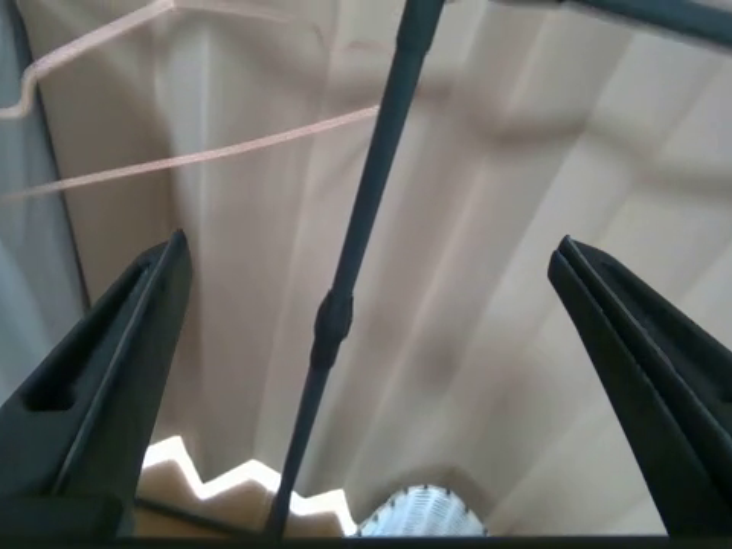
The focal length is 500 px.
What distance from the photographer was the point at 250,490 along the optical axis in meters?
1.078

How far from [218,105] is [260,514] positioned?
86.2 cm

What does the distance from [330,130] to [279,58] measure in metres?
0.094

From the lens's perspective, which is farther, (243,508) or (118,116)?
(243,508)

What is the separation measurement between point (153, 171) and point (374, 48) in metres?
0.324

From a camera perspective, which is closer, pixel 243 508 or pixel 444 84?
pixel 444 84

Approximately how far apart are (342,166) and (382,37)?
6.27 inches

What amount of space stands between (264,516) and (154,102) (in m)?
0.873

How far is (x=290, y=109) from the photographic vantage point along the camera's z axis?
55.2cm

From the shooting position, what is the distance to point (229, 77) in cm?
53.0

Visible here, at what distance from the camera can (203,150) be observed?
0.600 metres

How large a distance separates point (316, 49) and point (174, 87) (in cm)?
16.9

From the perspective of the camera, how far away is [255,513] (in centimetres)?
104.9

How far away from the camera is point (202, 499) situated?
40.82 inches

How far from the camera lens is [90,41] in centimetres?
50.8

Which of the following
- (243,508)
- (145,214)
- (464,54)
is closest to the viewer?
(464,54)

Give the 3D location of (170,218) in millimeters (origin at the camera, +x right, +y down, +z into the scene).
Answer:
(-276, -78, 683)

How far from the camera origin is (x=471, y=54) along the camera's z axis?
19.46 inches

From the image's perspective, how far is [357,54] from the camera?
1.649 feet

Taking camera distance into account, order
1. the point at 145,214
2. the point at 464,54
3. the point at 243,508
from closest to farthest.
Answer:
the point at 464,54 → the point at 145,214 → the point at 243,508

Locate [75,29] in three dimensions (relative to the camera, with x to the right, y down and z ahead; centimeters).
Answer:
(-30.5, -25.7, 50.0)

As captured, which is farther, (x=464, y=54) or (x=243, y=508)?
(x=243, y=508)

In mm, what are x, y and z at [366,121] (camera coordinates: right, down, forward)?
(0, -171, 554)
